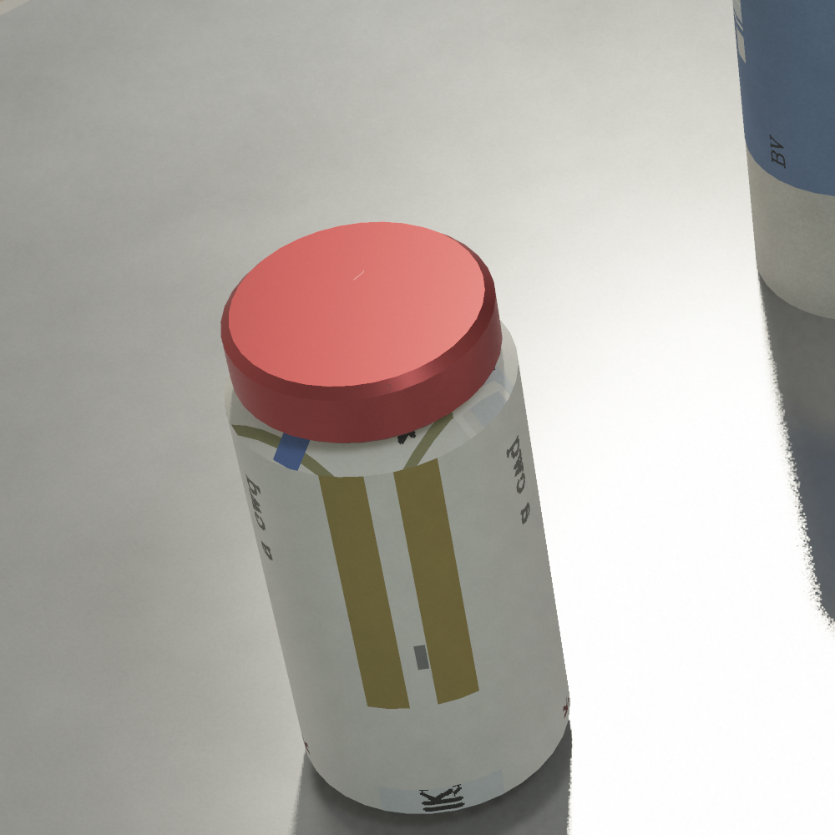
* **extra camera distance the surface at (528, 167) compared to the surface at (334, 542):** 23.5 cm
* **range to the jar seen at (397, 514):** 64.8 cm
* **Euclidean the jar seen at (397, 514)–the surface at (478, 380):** 3.2 cm
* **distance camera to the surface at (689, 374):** 81.4 cm
